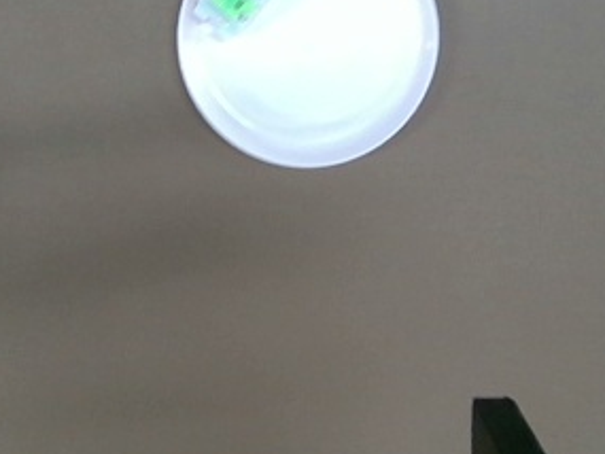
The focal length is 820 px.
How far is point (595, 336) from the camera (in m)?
0.63
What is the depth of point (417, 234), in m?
0.62
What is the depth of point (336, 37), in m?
0.60
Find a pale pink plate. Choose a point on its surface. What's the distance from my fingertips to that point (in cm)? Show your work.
Where the fingertips would meet: at (230, 414), depth: about 16.4 cm
Pale pink plate: at (344, 73), depth: about 60.1 cm
Ahead = object depth - fingertip depth = 60.1 - 16.4 = 43.7 cm
Right of the fingertips: about 5.5 cm
Down from the fingertips: about -9.1 cm
Distance = sqrt(ahead^2 + right^2 + down^2) = sqrt(43.7^2 + 5.5^2 + (-9.1)^2) = 45.0 cm
